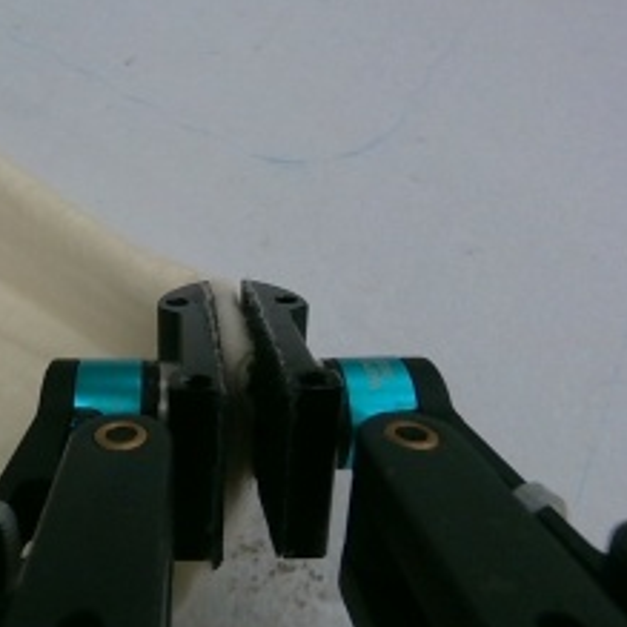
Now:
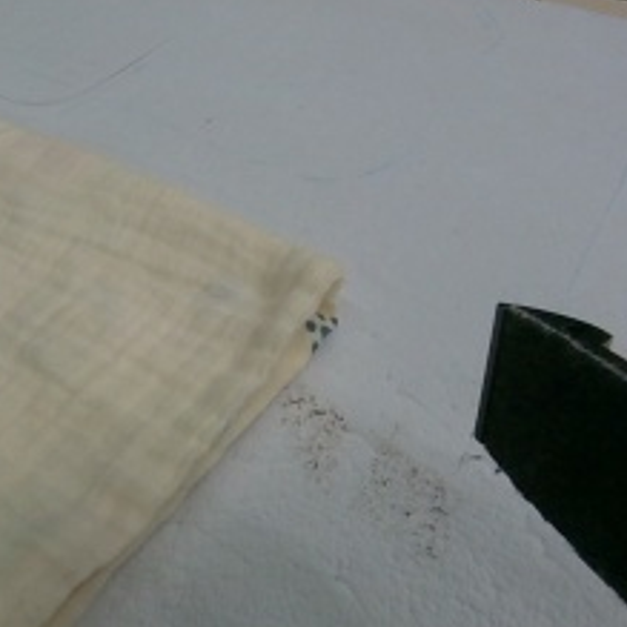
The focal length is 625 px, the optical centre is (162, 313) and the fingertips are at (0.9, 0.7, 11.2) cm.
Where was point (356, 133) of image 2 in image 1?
[332, 91]
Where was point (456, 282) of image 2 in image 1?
[473, 333]
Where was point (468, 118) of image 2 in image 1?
[478, 77]
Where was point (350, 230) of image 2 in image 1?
[325, 245]
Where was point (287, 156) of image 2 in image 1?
[237, 123]
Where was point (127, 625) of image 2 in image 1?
out of view
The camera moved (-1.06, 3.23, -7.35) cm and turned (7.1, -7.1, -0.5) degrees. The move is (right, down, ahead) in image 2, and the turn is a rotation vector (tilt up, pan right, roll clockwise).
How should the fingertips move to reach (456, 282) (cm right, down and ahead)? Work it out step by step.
Match in image 1: (473, 333)
Lens distortion: small
With the camera's turn undone = (473, 333) rotated by (-7.1, 7.1, 0.5) degrees = (581, 419)
Parallax in y = 419 - 282 = 137 px
Pixels from centre = 419 - 313 = 106 px
Depth = (focal length * move down - pixels from centre * move ahead) / parallax = (625 * 3.23 - 106 * (-7.35)) / 137 = (2018.75 - (-779.1)) / 137 = 2797.85 / 137 = 20.4 cm
Right of the camera = (x - centre x) * depth / focal length = (456 - 162) * 20.4 / 625 = 9.6 cm
Down from the camera = (y - centre y) * depth / focal length = (282 - 313) * 20.4 / 625 = -1.0 cm
Offset = (right, down, depth) - fingertips = (9.6, -1.0, 20.4) - (0.9, 0.7, 11.2) = (8.7, -1.7, 9.2) cm
Between the fingers? no
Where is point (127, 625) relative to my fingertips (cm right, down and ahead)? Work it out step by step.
Match in image 1: out of view, so can't triangulate
Estimated depth ≈ 13.6 cm
Right of the camera = (x - centre x) * depth / focal length = (127 - 162) * 13.6 / 625 = -0.8 cm
Down from the camera = (y - centre y) * depth / focal length = (625 - 313) * 13.6 / 625 = 6.8 cm
Offset = (right, down, depth) - fingertips = (-0.8, 6.8, 13.6) - (0.9, 0.7, 11.2) = (-1.7, 6.1, 2.4) cm
Between the fingers? no
